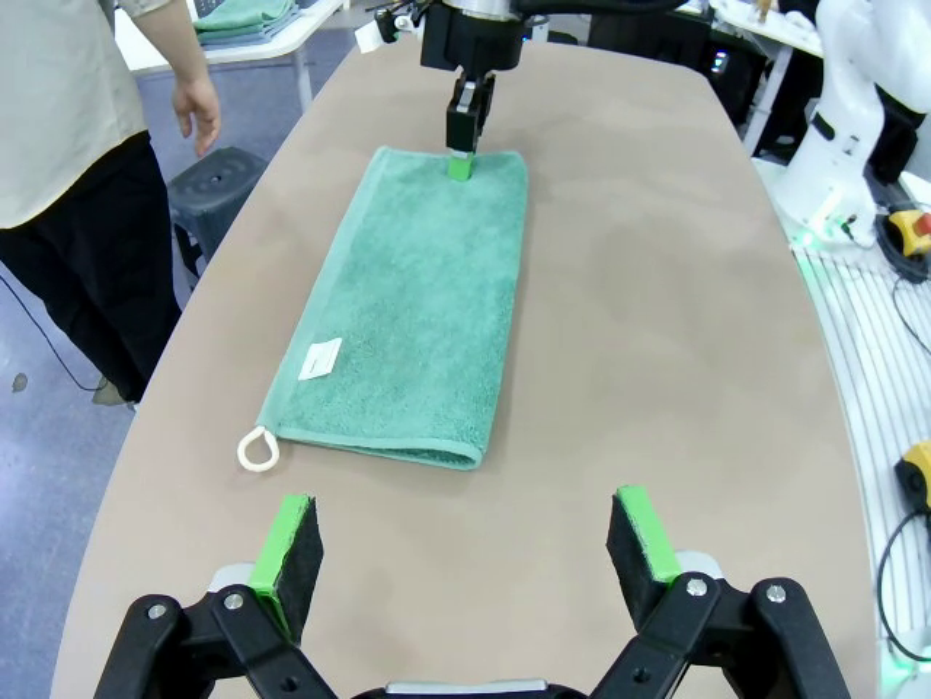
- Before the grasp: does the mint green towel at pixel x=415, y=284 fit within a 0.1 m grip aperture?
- no
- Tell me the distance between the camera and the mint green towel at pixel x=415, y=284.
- about 0.435 m
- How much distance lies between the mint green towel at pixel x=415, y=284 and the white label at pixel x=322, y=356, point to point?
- about 0.099 m
